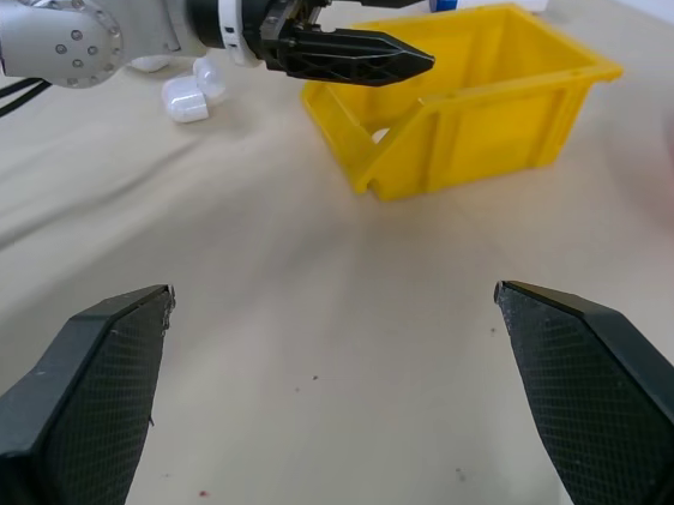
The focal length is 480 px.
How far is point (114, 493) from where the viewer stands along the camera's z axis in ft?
0.223

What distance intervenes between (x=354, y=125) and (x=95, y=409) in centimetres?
26.4

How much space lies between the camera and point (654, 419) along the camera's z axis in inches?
2.40

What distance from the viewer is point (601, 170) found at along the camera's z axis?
33.6cm

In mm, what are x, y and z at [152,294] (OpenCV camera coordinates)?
(-36, 8, 91)

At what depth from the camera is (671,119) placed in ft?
1.237

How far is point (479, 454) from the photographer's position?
19.8 centimetres

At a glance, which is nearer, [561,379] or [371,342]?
[561,379]

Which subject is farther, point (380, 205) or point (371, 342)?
point (380, 205)

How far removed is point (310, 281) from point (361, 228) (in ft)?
0.173

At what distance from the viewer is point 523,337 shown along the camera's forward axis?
0.094 m

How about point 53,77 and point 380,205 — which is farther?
point 380,205

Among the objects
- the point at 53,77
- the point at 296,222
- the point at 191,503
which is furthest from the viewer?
the point at 296,222

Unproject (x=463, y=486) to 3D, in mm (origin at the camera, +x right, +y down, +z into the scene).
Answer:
(51, 94, 189)

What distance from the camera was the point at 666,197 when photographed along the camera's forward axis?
31.6cm

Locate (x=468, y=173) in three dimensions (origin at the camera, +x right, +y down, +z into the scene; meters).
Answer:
(0.087, -0.052, 0.317)

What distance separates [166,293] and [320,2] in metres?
0.228

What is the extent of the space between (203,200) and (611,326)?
277 mm

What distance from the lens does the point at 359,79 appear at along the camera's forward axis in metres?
0.243

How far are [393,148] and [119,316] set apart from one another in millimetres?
223

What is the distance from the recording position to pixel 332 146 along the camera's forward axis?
1.071 ft

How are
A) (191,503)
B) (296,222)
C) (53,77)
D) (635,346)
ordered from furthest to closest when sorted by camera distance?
(296,222) > (53,77) > (191,503) > (635,346)
